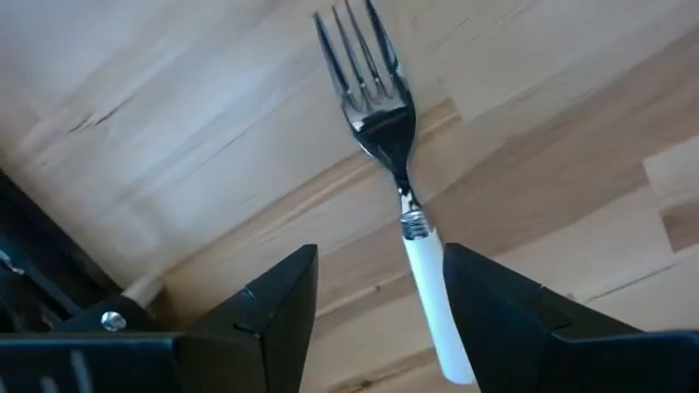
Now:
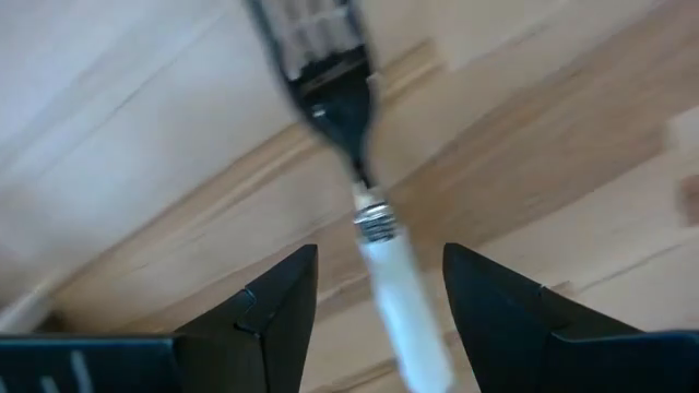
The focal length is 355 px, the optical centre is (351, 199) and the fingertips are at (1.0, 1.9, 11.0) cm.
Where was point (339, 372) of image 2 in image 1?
[374, 362]
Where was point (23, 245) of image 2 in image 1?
[148, 239]
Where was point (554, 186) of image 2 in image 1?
[554, 209]
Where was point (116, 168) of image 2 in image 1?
[220, 186]
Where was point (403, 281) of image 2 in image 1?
[431, 279]
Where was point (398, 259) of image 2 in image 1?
[429, 255]
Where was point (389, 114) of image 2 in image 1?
[422, 148]
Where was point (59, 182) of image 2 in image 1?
[175, 198]
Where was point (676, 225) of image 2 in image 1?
[668, 248]
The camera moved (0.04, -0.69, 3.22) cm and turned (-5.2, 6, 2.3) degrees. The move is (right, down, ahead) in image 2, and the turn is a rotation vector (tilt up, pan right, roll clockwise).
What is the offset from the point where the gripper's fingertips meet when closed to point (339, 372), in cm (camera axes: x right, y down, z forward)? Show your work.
In image 1: (374, 362)
Lens distortion: small
With the camera's turn undone = (374, 362) rotated by (5.2, -6, -2.3) degrees = (342, 324)
Disparity in y = 324 − 372 = -48 px
Pixels from centre = 324 − 199 = 125 px
Depth = (focal length × move down − pixels from centre × move ahead) / disparity = (355 × (-0.69) − 125 × 3.22) / (-48) = (-244.95 − 402.5) / (-48) = -647.45 / (-48) = 13.5 cm
Right of the camera = (x − centre x) × depth / focal length = (339 − 351) × 13.5 / 355 = -0.5 cm
Down from the camera = (y − centre y) × depth / focal length = (372 − 199) × 13.5 / 355 = 6.6 cm
From the fingertips = (right, down, depth) − fingertips = (-0.5, 6.6, 13.5) − (1.0, 1.9, 11.0) = (-1.5, 4.7, 2.5) cm
Is that point where the fingertips would close? no
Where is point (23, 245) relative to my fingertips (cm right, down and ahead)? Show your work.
In image 1: (148, 239)
Lens distortion: small
With the camera's turn undone = (148, 239) rotated by (5.2, -6, -2.3) degrees = (98, 218)
Disparity in x = 98 − 23 = 75 px
Pixels from centre = 98 − 351 = -253 px
Depth = (focal length × move right − pixels from centre × move ahead) / disparity = (355 × 0.04 − (-253) × 3.22) / 75 = (14.2 − (-814.66)) / 75 = 828.86 / 75 = 11.1 cm
Right of the camera = (x − centre x) × depth / focal length = (23 − 351) × 11.1 / 355 = -10.3 cm
Down from the camera = (y − centre y) × depth / focal length = (245 − 199) × 11.1 / 355 = 1.4 cm
From the fingertips = (right, down, depth) − fingertips = (-10.3, 1.4, 11.1) − (1.0, 1.9, 11.0) = (-11.3, -0.5, 0.1) cm
Is that point where the fingertips would close? no
